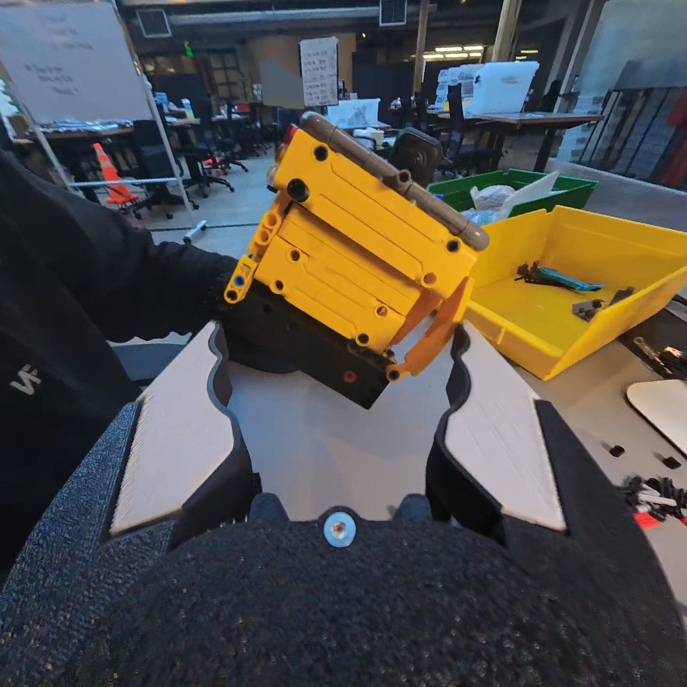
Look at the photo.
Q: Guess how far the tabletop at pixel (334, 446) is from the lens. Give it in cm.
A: about 27.7 centimeters
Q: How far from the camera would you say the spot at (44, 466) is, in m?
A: about 0.213 meters
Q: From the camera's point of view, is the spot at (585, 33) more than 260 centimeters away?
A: yes
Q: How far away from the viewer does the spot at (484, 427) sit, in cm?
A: about 7.6 centimeters
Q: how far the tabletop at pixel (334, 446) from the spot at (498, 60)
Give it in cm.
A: about 623.0 centimeters
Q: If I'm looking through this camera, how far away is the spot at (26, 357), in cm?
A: about 22.1 centimeters
